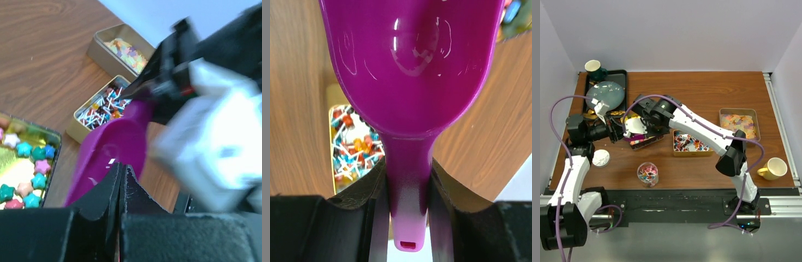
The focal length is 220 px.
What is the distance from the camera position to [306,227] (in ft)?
0.118

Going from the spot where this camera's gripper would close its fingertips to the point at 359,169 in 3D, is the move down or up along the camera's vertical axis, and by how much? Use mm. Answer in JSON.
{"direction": "down", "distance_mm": 48}

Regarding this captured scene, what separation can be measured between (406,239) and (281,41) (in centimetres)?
23.8

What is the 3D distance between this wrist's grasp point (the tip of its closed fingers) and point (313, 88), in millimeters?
196

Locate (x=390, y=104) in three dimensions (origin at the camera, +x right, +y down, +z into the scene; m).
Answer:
(-0.004, -0.010, 0.086)

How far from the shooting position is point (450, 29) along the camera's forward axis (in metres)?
0.074

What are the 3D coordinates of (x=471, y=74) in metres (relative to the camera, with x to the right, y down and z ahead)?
(0.026, -0.021, 0.077)

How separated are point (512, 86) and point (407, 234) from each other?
36.6cm

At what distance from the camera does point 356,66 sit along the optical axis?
0.267 ft

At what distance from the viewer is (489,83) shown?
37.1 cm

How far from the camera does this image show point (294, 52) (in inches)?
9.86

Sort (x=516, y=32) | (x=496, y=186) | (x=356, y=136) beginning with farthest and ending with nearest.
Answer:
1. (x=496, y=186)
2. (x=356, y=136)
3. (x=516, y=32)

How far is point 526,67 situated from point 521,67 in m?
0.011

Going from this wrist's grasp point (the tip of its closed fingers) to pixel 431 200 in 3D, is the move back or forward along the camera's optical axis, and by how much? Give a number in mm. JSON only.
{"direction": "back", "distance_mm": 37}

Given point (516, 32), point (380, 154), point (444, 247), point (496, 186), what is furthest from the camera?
point (496, 186)

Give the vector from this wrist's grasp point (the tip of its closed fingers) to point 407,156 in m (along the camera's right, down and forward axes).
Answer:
(-0.003, -0.009, -0.053)

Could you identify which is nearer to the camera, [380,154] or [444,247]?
[444,247]

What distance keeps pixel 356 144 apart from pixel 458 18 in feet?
0.989

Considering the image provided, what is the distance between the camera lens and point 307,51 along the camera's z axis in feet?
0.829

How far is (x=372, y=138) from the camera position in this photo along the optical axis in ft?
1.175

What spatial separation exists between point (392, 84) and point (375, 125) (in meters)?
0.018

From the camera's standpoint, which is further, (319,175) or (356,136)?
(319,175)

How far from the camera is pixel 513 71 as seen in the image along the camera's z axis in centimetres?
37.1

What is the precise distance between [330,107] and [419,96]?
208 millimetres

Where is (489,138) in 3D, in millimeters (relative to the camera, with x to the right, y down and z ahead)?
(205, 18, 485)

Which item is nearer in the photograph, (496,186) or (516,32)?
(516,32)

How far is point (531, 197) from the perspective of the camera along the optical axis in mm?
614
